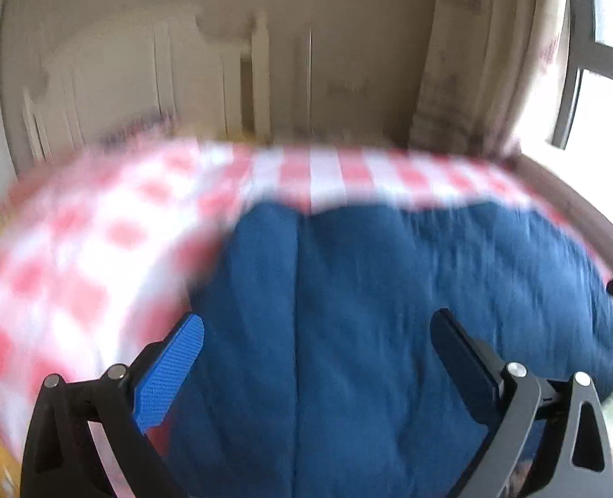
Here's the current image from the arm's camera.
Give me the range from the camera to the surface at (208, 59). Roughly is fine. About 91 centimetres from the camera.
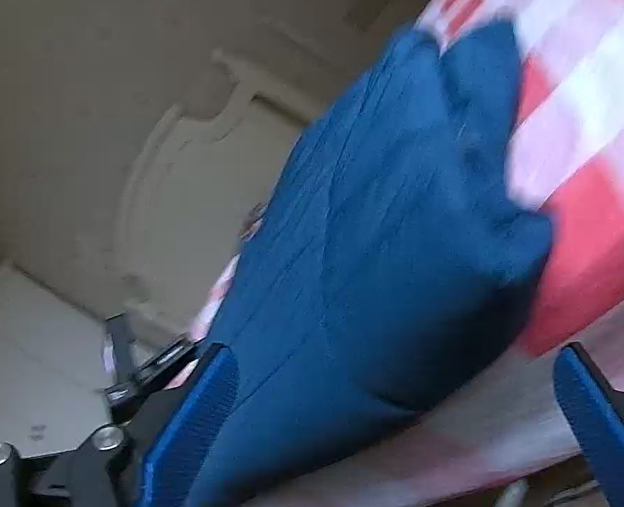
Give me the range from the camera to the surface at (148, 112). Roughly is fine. About 150 centimetres from the camera.
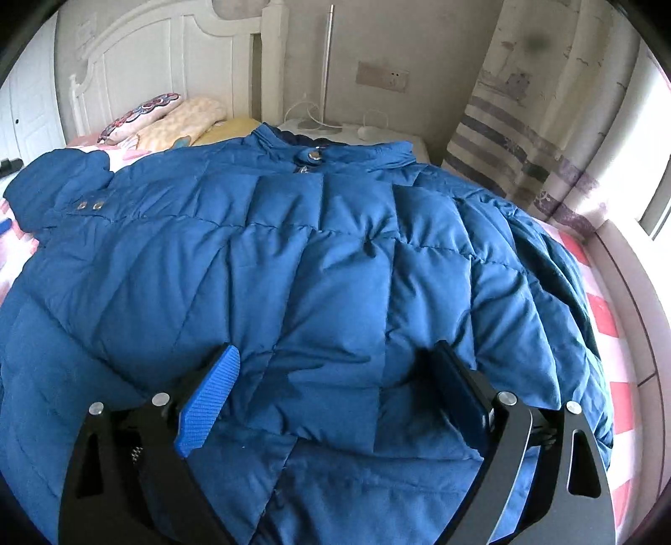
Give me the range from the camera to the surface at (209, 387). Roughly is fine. About 8 centimetres from the camera.
